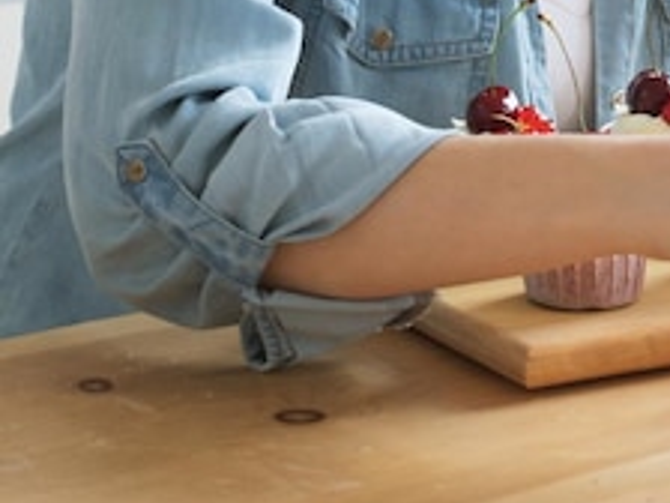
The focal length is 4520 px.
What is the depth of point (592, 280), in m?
1.735
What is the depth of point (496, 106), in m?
1.786
